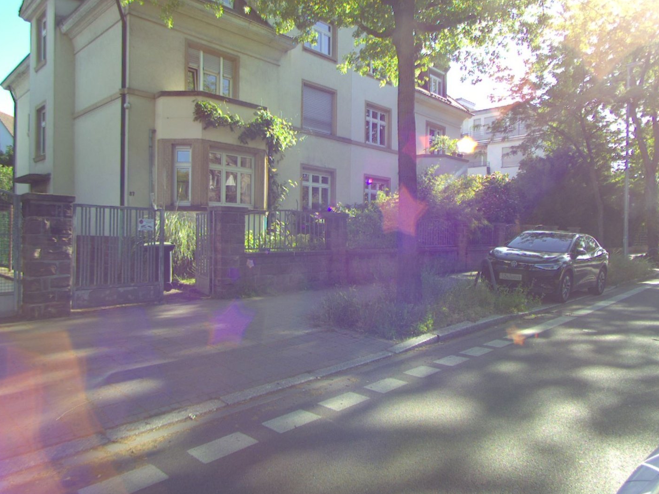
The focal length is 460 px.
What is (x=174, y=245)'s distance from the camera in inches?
459

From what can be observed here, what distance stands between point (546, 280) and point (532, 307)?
1651mm

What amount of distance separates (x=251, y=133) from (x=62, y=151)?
6826 millimetres

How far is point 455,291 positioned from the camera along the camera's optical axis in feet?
30.2

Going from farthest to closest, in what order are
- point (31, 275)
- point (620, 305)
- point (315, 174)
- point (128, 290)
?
point (315, 174) → point (620, 305) → point (128, 290) → point (31, 275)

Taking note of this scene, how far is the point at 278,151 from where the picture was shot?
661 inches

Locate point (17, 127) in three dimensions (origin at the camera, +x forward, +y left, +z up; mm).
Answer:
(20353, 14674, 5401)

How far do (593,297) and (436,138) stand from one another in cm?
1337

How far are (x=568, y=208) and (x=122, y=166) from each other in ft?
80.8

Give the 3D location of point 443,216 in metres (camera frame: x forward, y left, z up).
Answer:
(16.97, -4.00, 1.07)

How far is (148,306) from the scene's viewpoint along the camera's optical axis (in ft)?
25.2

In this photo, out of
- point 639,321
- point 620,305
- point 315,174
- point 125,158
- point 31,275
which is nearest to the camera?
point 31,275

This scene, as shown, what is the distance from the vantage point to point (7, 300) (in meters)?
6.40

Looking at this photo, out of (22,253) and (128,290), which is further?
(128,290)

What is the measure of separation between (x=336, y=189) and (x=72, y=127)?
10207 millimetres

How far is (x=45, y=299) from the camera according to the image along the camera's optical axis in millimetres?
6623

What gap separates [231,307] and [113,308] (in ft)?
6.40

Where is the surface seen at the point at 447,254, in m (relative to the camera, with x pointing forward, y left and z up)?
(15.86, -3.85, -0.23)

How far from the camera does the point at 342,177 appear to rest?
19575 millimetres

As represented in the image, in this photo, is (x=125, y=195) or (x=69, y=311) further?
(x=125, y=195)

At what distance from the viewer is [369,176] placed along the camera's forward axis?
69.5 feet

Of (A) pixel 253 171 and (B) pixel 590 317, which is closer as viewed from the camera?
(B) pixel 590 317

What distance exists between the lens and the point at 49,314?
6631 mm
